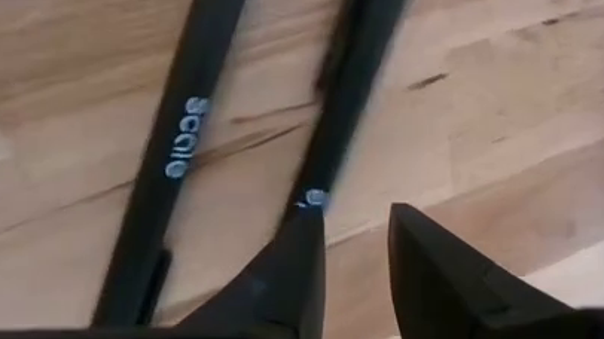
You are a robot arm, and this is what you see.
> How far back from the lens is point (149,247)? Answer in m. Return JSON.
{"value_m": 0.118}
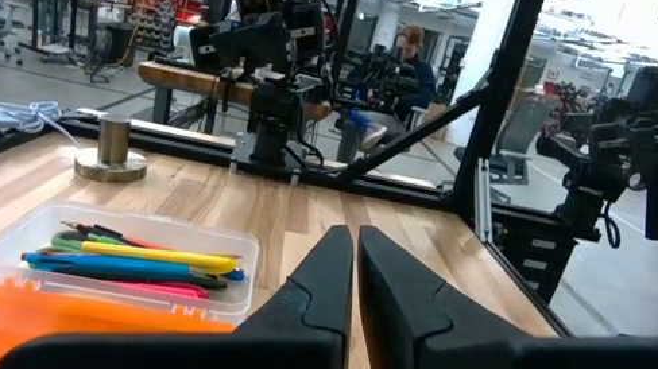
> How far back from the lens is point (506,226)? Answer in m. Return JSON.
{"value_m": 0.841}
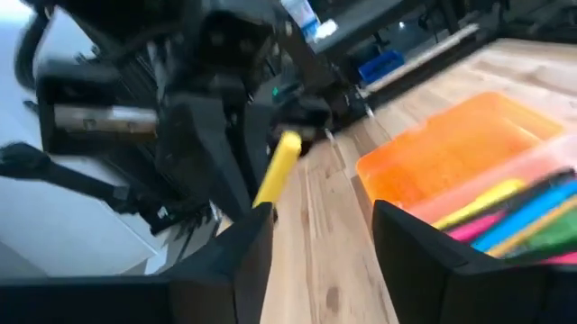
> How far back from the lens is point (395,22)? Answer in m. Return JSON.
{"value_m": 0.951}
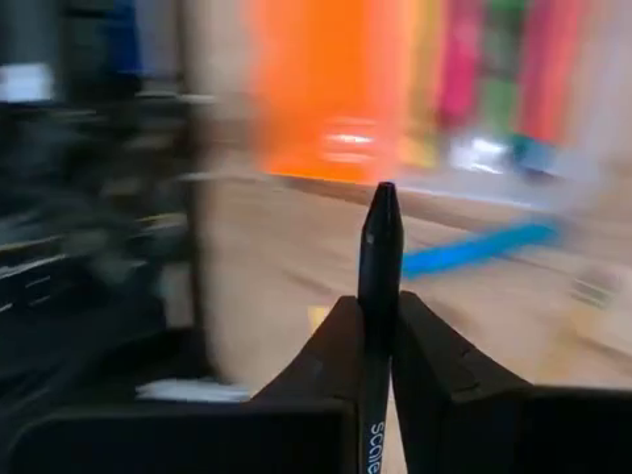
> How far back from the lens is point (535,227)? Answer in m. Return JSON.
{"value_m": 0.236}
